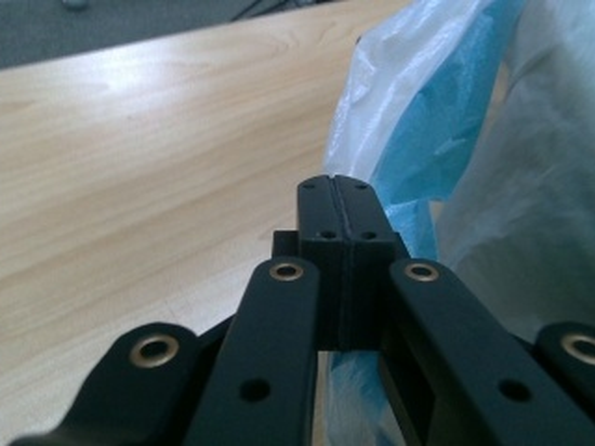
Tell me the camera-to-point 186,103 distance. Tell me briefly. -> Approximately 31.6 centimeters.
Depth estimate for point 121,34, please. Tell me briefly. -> Point 121,34 sits about 129.0 centimeters away.
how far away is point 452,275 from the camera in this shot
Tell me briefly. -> Its depth is about 7.7 centimeters.
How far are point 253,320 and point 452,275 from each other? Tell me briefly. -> About 3.9 centimeters, straight-line.
